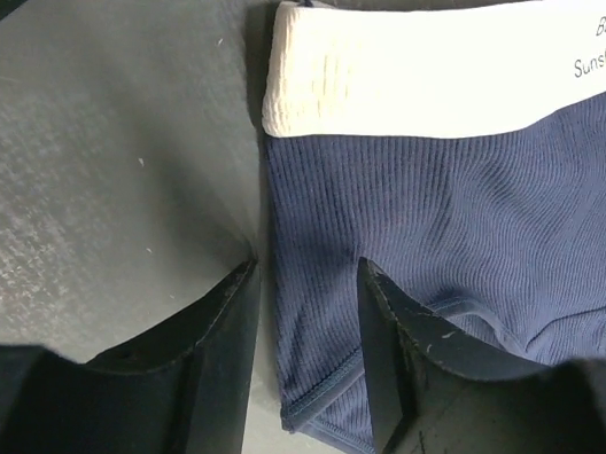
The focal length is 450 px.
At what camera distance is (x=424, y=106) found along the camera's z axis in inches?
5.10

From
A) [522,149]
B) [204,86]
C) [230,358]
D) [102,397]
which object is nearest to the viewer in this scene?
[102,397]

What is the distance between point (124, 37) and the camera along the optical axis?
0.110 metres

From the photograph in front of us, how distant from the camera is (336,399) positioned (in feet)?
0.613

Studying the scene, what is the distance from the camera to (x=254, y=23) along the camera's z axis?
119 millimetres

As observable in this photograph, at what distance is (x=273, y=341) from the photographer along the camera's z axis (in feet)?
0.552

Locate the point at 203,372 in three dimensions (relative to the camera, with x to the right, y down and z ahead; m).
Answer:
(-0.016, 0.023, 0.073)

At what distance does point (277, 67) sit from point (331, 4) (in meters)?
0.026

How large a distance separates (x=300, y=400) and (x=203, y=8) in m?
0.139

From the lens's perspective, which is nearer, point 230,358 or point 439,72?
point 230,358

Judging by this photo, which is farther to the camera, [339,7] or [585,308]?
[585,308]

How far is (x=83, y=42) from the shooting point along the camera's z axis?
0.107 m

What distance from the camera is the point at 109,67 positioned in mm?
111

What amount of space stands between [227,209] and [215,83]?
1.51 inches

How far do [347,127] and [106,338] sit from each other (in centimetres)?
10.0

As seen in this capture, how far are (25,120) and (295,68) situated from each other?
0.069 meters

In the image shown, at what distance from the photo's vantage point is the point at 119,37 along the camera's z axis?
10.9 centimetres

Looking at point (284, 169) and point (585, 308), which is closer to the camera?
point (284, 169)

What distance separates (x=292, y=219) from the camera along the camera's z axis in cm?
14.5

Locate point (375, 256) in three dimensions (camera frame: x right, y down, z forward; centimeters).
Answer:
(2.6, 1.0, 16.1)

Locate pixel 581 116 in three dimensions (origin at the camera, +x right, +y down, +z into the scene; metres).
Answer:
(0.103, -0.041, 0.163)

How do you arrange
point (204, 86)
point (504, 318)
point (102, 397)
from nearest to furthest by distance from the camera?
point (102, 397)
point (204, 86)
point (504, 318)

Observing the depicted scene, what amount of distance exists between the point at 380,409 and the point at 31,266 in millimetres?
101
